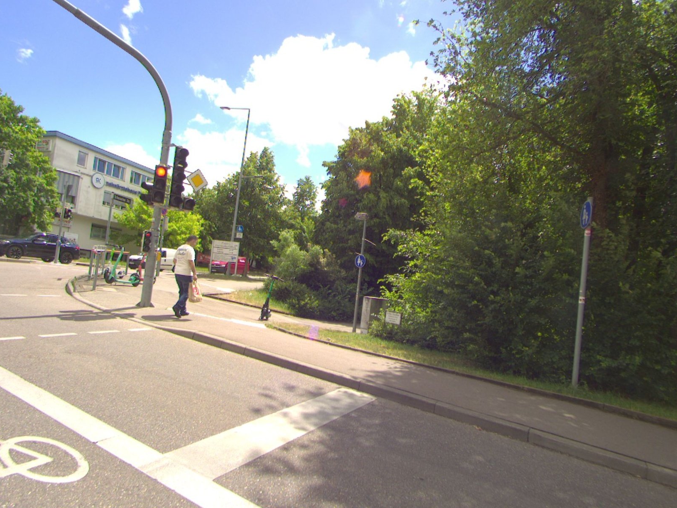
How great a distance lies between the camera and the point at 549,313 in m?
7.88

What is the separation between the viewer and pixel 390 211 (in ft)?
73.1

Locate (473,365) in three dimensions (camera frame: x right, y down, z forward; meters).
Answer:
(2.75, 2.20, 8.60)

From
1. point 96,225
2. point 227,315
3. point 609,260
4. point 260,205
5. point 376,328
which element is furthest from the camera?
point 96,225

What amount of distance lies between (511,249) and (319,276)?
13.5 metres

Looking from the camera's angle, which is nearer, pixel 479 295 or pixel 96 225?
pixel 479 295

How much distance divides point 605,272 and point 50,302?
1094 cm

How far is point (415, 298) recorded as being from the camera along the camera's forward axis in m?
13.4

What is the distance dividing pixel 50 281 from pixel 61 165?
3127 centimetres

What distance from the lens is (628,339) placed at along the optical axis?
7.21m

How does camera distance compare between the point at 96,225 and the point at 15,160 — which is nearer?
the point at 15,160

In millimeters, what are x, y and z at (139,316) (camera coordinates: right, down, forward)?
(-3979, 1208, 8179)

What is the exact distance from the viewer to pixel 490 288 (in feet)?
25.9

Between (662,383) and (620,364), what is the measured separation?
991mm

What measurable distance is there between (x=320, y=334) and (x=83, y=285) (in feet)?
23.0

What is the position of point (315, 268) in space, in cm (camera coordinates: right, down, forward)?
(-116, 68, 2051)

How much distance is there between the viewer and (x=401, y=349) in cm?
963

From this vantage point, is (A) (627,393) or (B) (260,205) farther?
(B) (260,205)

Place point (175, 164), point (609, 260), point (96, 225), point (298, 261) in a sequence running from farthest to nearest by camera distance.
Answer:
point (96, 225) → point (298, 261) → point (175, 164) → point (609, 260)

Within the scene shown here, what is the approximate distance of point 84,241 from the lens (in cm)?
4142

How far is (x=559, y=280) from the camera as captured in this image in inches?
289

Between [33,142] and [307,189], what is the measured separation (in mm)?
20994

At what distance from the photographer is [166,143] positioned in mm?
9505
